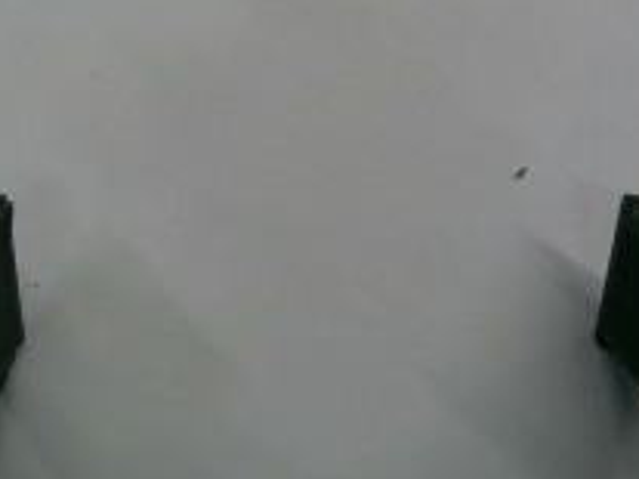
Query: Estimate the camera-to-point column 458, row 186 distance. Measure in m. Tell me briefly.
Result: Approximately 0.113 m.
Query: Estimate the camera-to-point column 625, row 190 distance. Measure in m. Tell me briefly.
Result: Approximately 0.115 m.
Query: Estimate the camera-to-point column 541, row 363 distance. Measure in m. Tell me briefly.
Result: Approximately 0.102 m.
